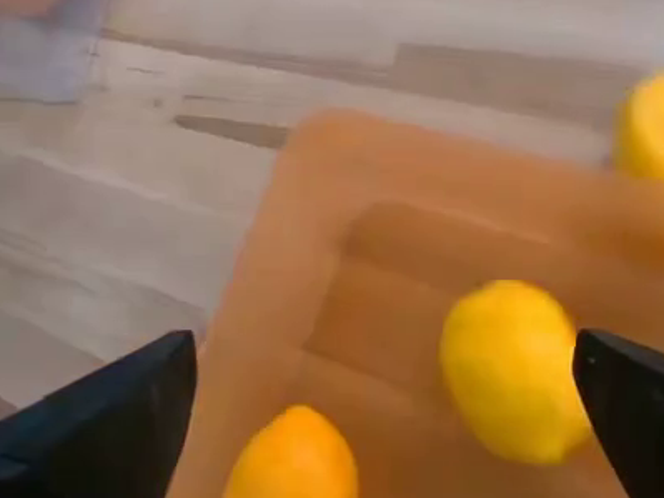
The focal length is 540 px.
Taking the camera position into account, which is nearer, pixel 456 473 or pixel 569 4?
pixel 456 473

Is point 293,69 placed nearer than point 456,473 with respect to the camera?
No

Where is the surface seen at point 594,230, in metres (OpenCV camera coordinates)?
(0.110, -0.008, 0.223)

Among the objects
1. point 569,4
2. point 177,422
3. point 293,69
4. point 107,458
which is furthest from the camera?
point 293,69

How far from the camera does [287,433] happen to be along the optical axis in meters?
0.20

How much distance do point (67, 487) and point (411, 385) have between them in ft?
0.60

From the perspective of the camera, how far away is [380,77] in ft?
0.91

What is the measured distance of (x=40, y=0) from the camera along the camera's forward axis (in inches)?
14.51

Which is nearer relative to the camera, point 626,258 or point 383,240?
point 626,258

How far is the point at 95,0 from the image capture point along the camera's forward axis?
0.36m

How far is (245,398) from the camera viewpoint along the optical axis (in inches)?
10.12

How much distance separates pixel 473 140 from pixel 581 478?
0.15 meters

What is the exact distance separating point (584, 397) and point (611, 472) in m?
0.13

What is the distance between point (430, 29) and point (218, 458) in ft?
0.77

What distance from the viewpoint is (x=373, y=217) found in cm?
25.8

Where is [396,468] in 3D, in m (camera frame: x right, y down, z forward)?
(0.028, 0.093, 0.226)

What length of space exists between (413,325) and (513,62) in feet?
0.43

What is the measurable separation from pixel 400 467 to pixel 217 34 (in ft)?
0.84

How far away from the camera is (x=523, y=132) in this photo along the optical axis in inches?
9.61

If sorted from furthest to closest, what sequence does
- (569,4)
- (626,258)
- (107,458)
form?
(569,4) > (626,258) > (107,458)

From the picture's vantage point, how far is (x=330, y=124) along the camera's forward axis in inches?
10.99

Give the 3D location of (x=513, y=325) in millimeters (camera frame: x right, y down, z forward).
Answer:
(63, 26, 184)

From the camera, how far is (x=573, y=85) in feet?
0.79
